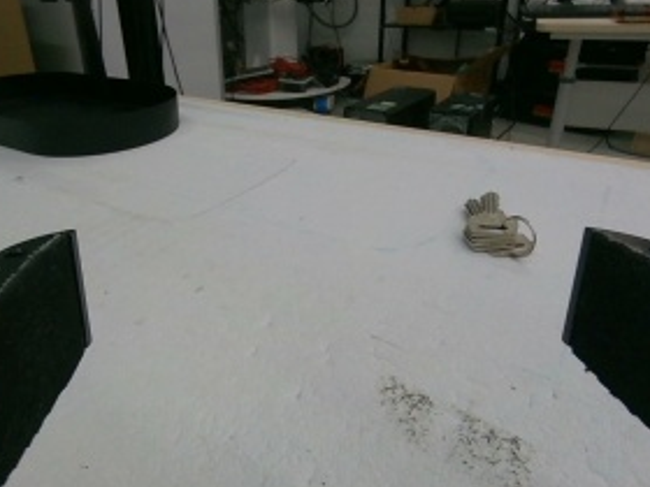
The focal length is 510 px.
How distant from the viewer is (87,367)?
0.614 feet

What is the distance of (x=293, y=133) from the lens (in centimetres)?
45.0

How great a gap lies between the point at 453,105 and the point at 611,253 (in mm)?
1810

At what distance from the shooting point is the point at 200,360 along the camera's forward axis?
193 mm

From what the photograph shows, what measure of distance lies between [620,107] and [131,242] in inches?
69.72

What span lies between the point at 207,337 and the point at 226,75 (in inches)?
117.78

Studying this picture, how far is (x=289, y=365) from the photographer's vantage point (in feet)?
0.631

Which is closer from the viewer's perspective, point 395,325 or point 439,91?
point 395,325

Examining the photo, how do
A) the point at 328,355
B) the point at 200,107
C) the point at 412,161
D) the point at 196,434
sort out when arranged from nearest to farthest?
the point at 196,434, the point at 328,355, the point at 412,161, the point at 200,107

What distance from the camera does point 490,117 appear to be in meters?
1.867

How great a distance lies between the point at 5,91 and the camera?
0.575m

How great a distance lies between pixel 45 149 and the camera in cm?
39.9

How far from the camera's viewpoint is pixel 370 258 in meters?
0.262

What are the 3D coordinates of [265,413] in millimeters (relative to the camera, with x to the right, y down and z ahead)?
(-20, 58, 171)

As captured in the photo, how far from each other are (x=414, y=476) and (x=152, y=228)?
0.202 metres

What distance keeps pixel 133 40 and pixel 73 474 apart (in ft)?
5.161

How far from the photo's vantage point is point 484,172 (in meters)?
0.363

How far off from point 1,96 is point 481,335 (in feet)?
2.037

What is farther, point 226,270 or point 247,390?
point 226,270

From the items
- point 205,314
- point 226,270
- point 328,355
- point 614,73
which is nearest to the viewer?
point 328,355

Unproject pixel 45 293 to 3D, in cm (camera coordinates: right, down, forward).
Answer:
(-4.5, 0.8, 7.7)

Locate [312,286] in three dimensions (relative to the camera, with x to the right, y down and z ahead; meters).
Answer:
(-0.007, 0.020, 0.239)

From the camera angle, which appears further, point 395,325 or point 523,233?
point 523,233
